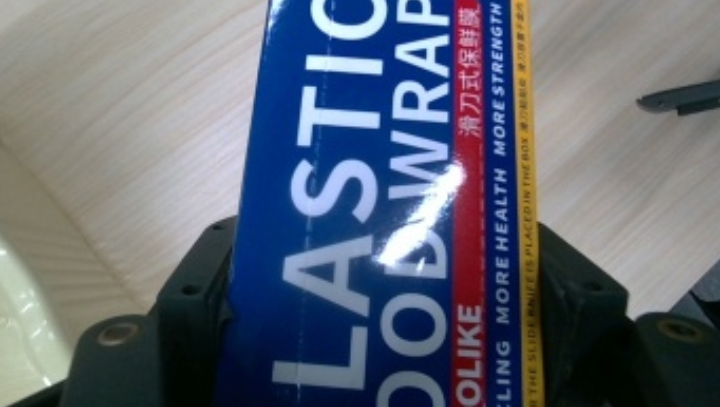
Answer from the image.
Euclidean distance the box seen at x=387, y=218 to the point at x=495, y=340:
0.028m
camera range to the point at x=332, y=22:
0.095m
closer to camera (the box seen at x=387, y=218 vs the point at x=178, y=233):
the box seen at x=387, y=218
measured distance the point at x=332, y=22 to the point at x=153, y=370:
0.073m
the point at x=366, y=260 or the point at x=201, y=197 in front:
the point at x=366, y=260
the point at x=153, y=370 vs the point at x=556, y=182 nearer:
the point at x=153, y=370
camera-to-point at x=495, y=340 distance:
0.079m
